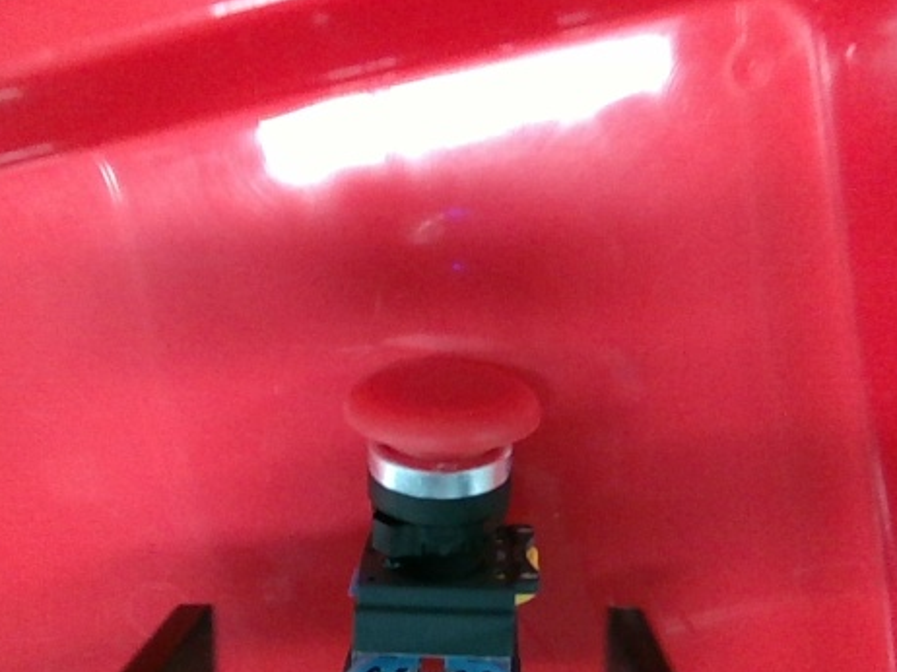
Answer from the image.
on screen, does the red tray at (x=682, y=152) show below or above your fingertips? Above.
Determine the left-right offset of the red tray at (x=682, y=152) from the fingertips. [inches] 2.2 in to the right.
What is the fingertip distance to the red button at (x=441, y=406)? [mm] 53 mm.
